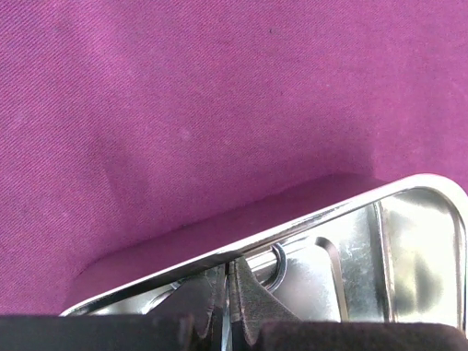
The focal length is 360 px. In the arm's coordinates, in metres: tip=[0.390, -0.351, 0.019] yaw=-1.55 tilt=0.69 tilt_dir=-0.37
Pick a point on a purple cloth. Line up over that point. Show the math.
Purple cloth: at (100, 120)
Going straight down, the gripper lands at: (225, 256)
Offset right in the picture: about -0.046 m
Offset up in the picture: about 0.054 m
Picture right, in the arm's axes = (cos(yaw), sin(yaw)) = (cos(-1.55), sin(-1.55)) = (0.021, -1.000)
Picture up, in the arm's axes = (-sin(yaw), cos(yaw)) = (1.000, 0.021)
Move = offset right * picture right + offset up * picture up = -0.046 * (0.021, -1.000) + 0.054 * (1.000, 0.021) = (0.053, 0.047) m
New position = tip + move = (0.390, -0.351) + (0.053, 0.047) = (0.443, -0.304) m
Distance to move = sqrt(0.053^2 + 0.047^2) = 0.071 m
Already lined up (within 0.02 m)? 0.071 >= 0.02, so no
